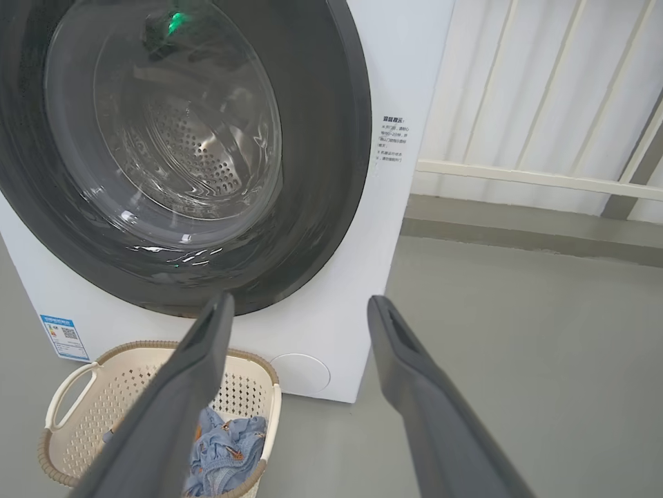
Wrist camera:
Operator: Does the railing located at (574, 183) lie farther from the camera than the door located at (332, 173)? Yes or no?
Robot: Yes.
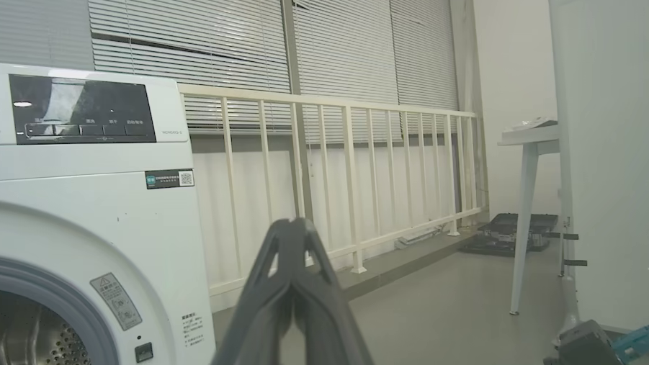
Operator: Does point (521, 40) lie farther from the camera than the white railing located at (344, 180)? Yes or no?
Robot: Yes.
